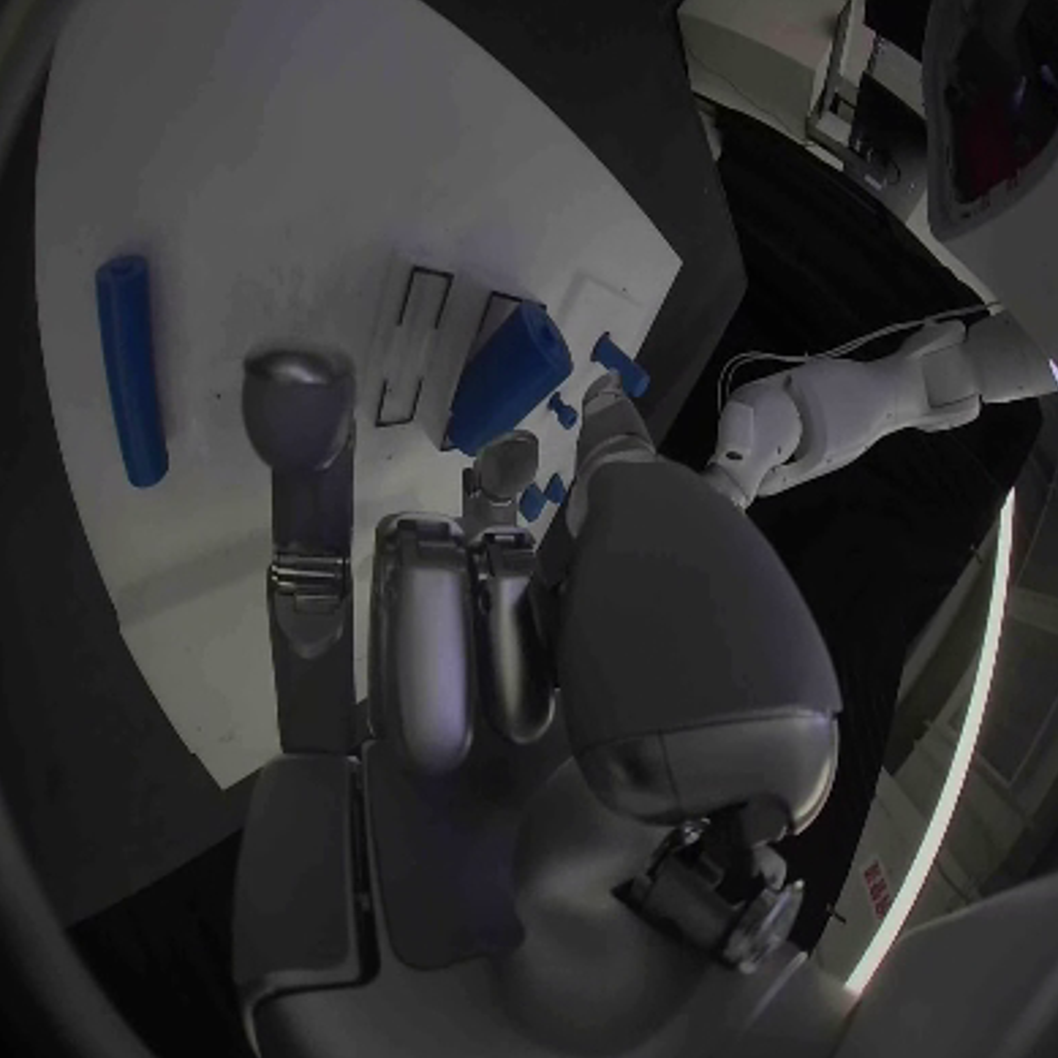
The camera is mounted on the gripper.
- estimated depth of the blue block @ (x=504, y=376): 0.153 m
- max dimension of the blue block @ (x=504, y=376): 0.063 m
